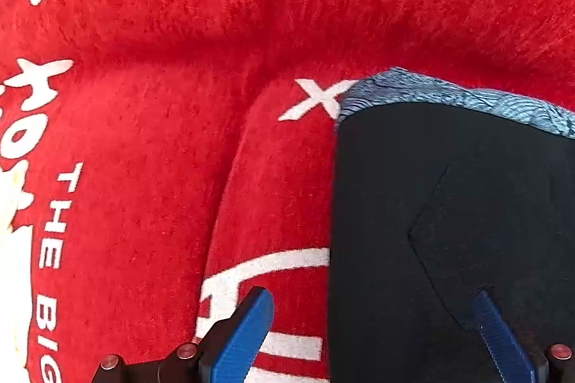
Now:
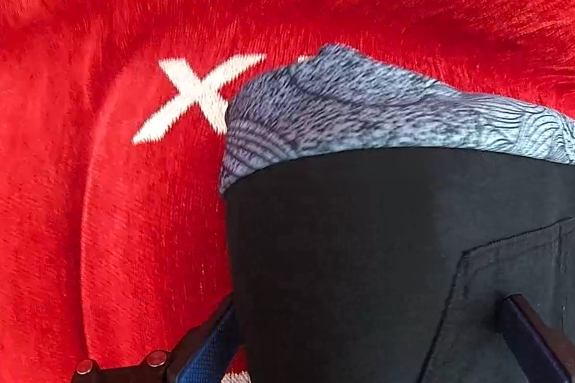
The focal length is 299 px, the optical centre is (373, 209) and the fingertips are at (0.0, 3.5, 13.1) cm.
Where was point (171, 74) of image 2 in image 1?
[304, 86]
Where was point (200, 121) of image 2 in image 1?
[323, 112]
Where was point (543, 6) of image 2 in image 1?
[532, 33]
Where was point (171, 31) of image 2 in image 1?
[303, 62]
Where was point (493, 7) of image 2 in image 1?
[498, 41]
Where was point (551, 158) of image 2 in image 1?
[535, 125]
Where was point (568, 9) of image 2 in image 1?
[552, 32]
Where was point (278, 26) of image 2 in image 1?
[369, 64]
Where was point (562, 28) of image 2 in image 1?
[559, 48]
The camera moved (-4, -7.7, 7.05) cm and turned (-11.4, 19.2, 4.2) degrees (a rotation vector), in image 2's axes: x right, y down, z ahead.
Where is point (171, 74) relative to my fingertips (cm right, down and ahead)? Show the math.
Same point in image 1: (304, 86)
Lens distortion: too large to triangulate
Depth ≈ 11.9 cm
Right of the camera ≈ -10.6 cm
Down from the camera ≈ -7.1 cm
From the fingertips = (right, down, depth) - fingertips = (-10.6, -7.1, 11.9) - (0.0, 3.5, 13.1) = (-10.6, -10.6, -1.2) cm
If I closed now, would that point be between the fingertips? no
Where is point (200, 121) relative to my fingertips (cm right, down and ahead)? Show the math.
Same point in image 1: (323, 112)
Lens distortion: significant, but it mostly cancels in the depth
Without the rotation = (323, 112) rotated by (11.4, -19.2, -4.2) degrees = (186, 30)
Shift in y = 30 - 121 = -91 px
Pixels from centre = 30 - 209 = -179 px
Depth = (focal length · move down - pixels from centre · move ahead) / shift = (299 · (-7.7) - (-179) · 7.05) / (-91) = (-2302.3 - (-1261.95)) / (-91) = -1040.35 / (-91) = 11.4 cm
Right of the camera ≈ -7.7 cm
Down from the camera ≈ -3.9 cm
From the fingertips = (right, down, depth) - fingertips = (-7.7, -3.9, 11.4) - (0.0, 3.5, 13.1) = (-7.7, -7.4, -1.7) cm
If I closed now, would that point be between the fingertips? no
